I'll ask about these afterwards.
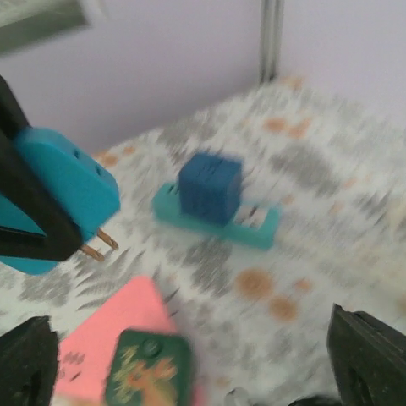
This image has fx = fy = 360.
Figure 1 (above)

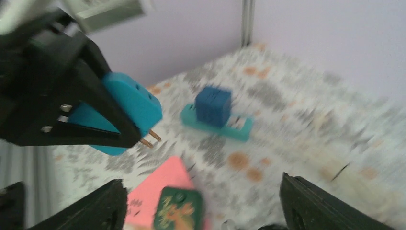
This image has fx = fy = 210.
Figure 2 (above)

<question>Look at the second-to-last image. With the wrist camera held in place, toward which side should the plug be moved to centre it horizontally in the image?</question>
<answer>right</answer>
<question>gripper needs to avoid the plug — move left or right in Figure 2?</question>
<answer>right</answer>
